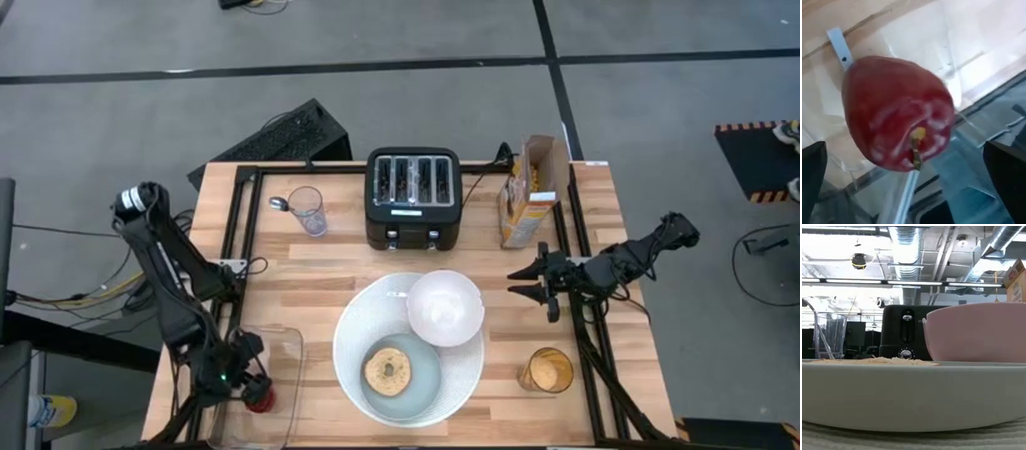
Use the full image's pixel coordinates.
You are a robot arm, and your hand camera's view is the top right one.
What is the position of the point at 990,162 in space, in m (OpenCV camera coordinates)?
(0.036, 0.024, 0.107)

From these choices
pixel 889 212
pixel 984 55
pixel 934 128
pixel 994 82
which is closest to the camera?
pixel 934 128

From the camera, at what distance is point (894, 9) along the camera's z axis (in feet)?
0.507

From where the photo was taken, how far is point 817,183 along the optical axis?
0.089 m

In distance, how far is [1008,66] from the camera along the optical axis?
242 millimetres

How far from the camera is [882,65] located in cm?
12.7

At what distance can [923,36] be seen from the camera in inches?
6.99

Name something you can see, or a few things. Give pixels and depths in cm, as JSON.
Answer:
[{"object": "apple", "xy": [897, 113], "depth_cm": 10.4}]

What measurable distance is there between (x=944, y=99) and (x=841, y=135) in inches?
4.63

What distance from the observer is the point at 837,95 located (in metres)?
0.171

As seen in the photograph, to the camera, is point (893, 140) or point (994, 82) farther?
point (994, 82)

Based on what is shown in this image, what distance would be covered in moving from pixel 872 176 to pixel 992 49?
185 millimetres

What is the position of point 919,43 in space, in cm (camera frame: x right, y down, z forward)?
(0.4, -5.6, 18.0)

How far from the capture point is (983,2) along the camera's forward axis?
0.601 ft

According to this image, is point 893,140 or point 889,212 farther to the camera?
point 889,212

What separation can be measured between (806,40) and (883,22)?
0.056m

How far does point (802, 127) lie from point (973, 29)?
16.8cm

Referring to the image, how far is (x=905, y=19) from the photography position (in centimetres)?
16.3
